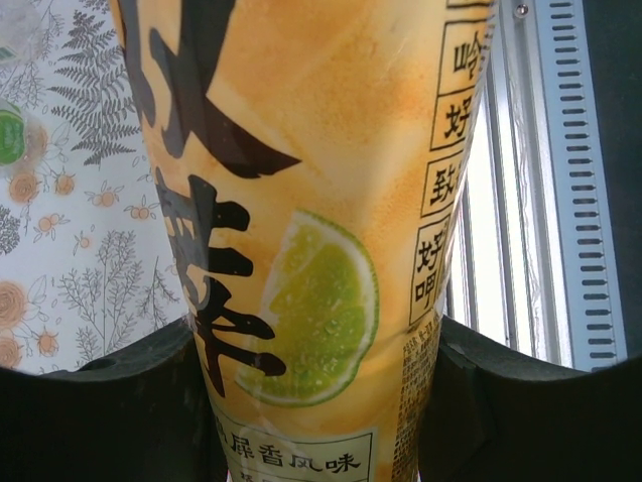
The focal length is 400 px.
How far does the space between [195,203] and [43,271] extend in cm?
35.7

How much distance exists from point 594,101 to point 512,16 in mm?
102

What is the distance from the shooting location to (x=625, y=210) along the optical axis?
31.7 cm

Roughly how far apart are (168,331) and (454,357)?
6.5 centimetres

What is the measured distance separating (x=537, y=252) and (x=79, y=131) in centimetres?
41.3

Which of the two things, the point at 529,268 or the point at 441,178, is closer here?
the point at 441,178

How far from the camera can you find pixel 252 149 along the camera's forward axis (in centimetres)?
5.6

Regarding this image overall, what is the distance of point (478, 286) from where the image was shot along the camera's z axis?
31.6 cm

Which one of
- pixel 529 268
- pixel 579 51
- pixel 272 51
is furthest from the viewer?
pixel 579 51

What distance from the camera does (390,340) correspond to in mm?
71

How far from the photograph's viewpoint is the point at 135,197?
1.132ft

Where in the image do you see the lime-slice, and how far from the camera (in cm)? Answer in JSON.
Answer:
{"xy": [319, 310], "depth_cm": 6.6}

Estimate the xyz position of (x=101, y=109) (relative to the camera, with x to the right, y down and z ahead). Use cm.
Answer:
(-20.3, -12.1, 35.9)

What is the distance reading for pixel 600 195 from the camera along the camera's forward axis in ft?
1.05

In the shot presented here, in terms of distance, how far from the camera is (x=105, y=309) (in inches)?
13.09

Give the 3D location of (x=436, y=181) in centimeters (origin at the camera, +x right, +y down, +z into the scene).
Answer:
(1.8, -0.9, 6.2)

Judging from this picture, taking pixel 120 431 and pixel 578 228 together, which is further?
pixel 578 228

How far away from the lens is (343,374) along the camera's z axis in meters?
0.07
